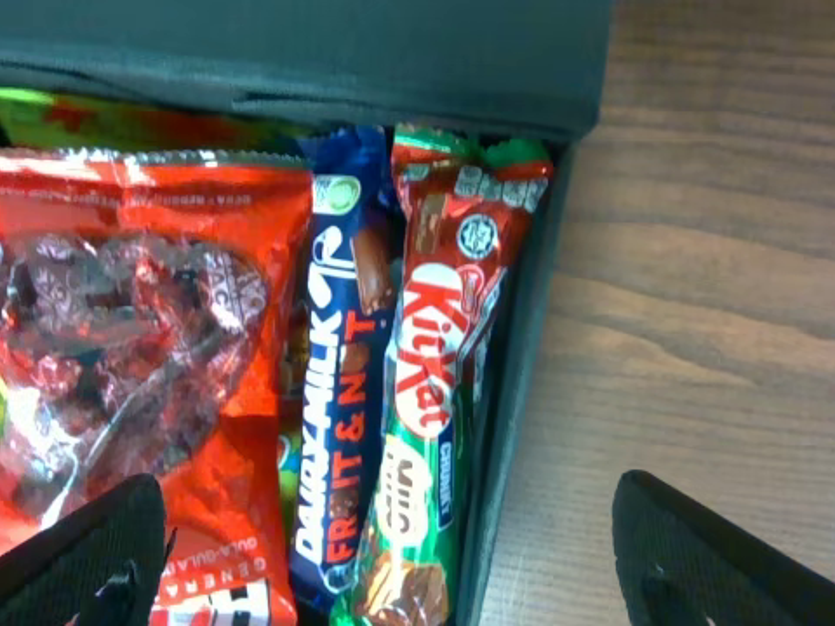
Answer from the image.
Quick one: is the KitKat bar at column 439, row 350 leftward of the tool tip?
nope
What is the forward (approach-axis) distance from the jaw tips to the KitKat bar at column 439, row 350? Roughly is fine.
~4cm
